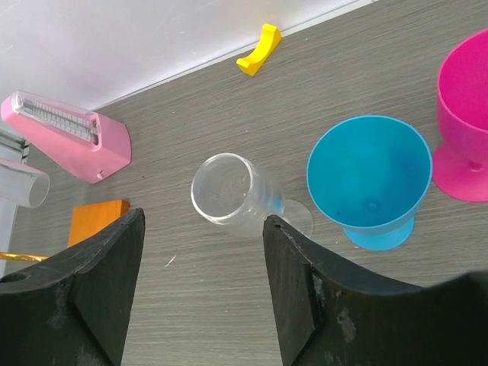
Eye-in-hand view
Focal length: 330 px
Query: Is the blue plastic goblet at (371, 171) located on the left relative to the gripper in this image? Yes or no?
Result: no
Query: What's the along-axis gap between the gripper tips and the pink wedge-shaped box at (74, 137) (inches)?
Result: 12.2 inches
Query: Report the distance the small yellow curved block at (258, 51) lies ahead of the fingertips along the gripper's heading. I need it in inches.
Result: 15.7 inches
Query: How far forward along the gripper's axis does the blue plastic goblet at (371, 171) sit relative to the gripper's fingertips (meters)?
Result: 0.119 meters
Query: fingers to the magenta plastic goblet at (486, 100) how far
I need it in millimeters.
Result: 274 millimeters
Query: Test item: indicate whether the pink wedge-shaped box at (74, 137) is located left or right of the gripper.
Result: left
